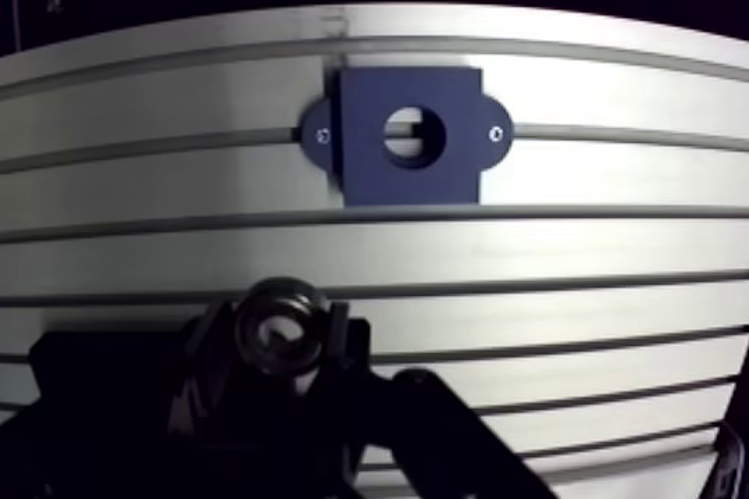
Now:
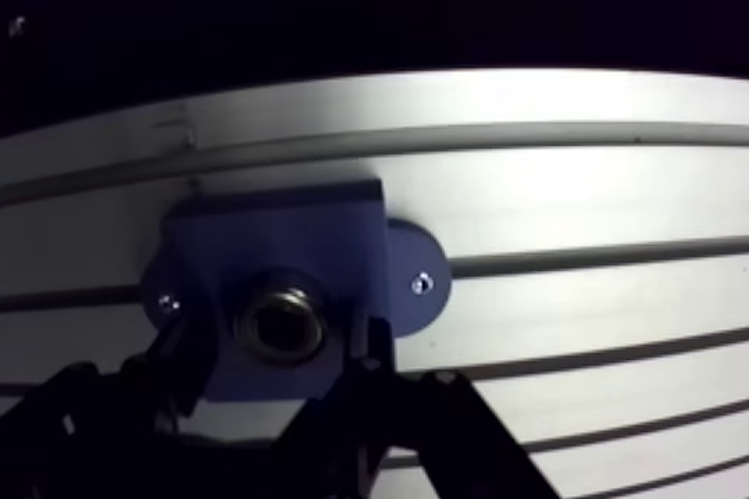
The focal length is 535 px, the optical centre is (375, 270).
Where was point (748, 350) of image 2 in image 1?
[714, 227]
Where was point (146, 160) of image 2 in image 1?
[311, 42]
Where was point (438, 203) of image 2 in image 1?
[504, 86]
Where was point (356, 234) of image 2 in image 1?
[462, 88]
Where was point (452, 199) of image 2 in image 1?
[513, 84]
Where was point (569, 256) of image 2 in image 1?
[584, 133]
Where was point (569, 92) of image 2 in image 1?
[585, 25]
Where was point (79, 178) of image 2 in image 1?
[255, 52]
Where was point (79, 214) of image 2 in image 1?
[253, 75]
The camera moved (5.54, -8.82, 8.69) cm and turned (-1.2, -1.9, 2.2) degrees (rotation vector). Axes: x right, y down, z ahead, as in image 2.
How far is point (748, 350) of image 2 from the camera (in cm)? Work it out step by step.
Same point in image 1: (714, 227)
Lens distortion: too large to triangulate
Estimated depth ≈ 22.4 cm
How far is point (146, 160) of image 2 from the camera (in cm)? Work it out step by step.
Same point in image 1: (311, 42)
Lens distortion: too large to triangulate
Estimated depth ≈ 18.5 cm
